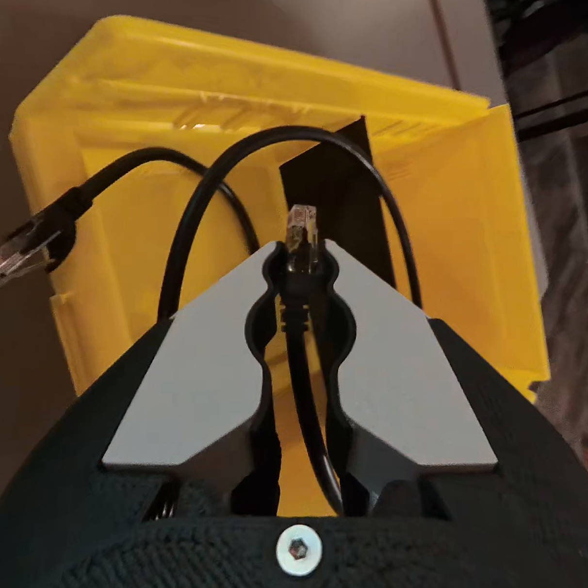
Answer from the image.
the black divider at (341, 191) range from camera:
23 cm
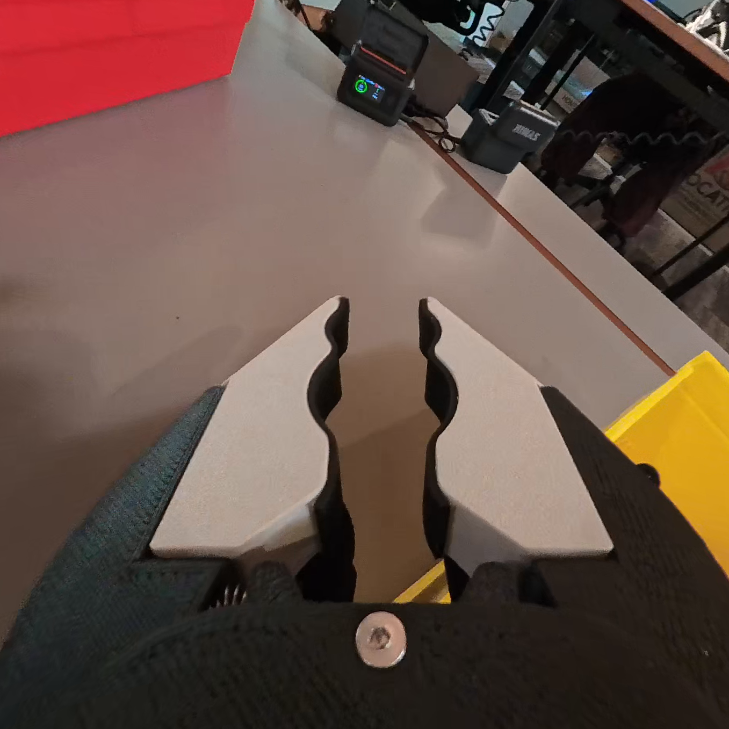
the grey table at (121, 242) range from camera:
26 cm
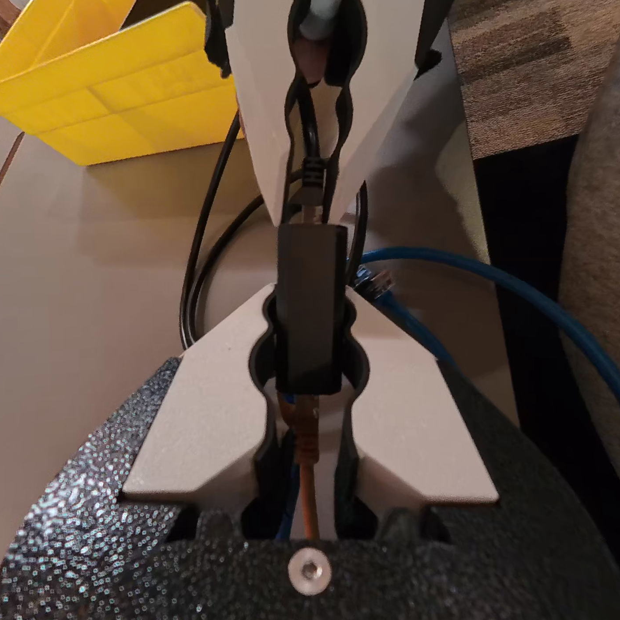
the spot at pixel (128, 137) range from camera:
34 cm
